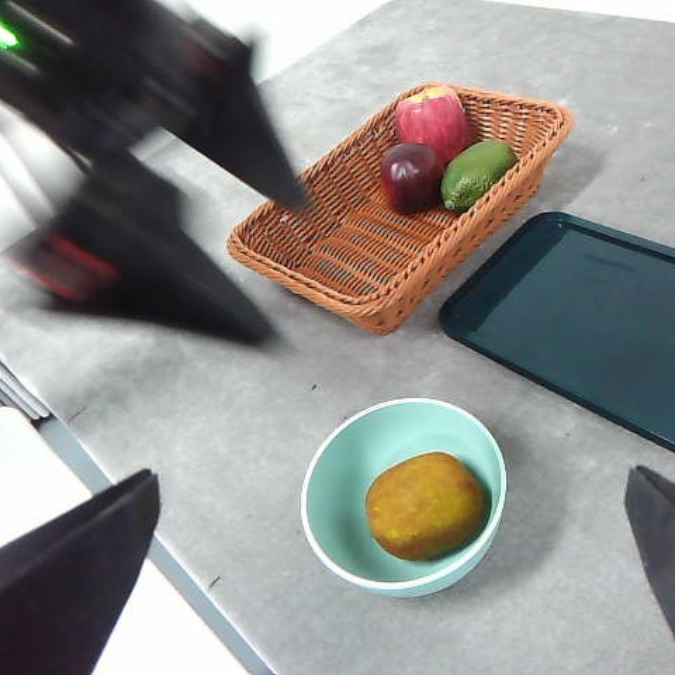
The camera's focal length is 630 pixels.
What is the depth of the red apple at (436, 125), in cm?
59.4
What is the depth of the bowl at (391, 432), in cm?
38.1
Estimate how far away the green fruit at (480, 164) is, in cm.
55.5
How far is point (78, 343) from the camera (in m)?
0.604
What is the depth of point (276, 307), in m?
0.574
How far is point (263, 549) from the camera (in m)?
0.418
